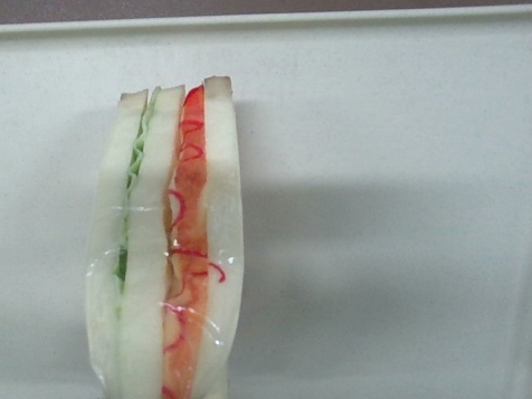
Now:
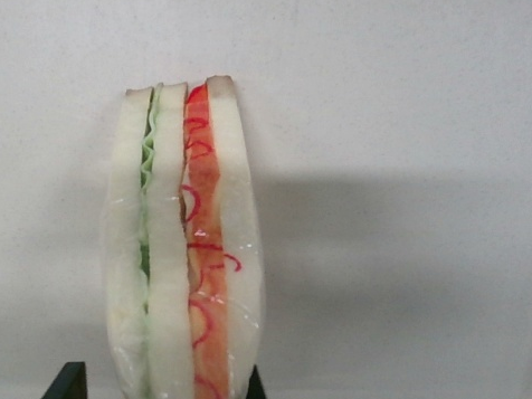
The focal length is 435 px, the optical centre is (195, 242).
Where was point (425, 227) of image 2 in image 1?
[413, 245]
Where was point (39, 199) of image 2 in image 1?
[75, 232]
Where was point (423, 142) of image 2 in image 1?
[408, 172]
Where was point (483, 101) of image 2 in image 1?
[457, 136]
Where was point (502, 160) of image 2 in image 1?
[476, 185]
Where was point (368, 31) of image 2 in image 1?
[357, 81]
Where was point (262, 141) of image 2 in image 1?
[269, 176]
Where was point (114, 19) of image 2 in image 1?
[140, 77]
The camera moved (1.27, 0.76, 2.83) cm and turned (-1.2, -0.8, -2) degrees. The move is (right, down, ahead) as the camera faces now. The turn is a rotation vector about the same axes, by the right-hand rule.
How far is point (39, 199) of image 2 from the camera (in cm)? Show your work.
Same point in image 1: (75, 232)
Lens distortion: small
With the camera's turn undone = (75, 232) rotated by (1.2, 0.8, 2) degrees = (82, 219)
Parallax in x = 82 − 39 = 43 px
Pixels from centre = 82 − 195 = -113 px
Depth = (focal length × move right − pixels from centre × move ahead) ÷ parallax = (435 × 1.27 − (-113) × 2.83) ÷ 43 = (552.45 − (-319.79)) ÷ 43 = 872.24 ÷ 43 = 20.3 cm
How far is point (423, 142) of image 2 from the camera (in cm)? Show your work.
Same point in image 1: (408, 172)
Lens distortion: small
With the camera's turn undone = (408, 172) rotated by (1.2, 0.8, 2) degrees = (419, 170)
Parallax in y = 170 − 142 = 28 px
Pixels from centre = 170 − 242 = -72 px
Depth = (focal length × move down − pixels from centre × move ahead) ÷ parallax = (435 × 0.76 − (-72) × 2.83) ÷ 28 = (330.6 − (-203.76)) ÷ 28 = 534.36 ÷ 28 = 19.1 cm
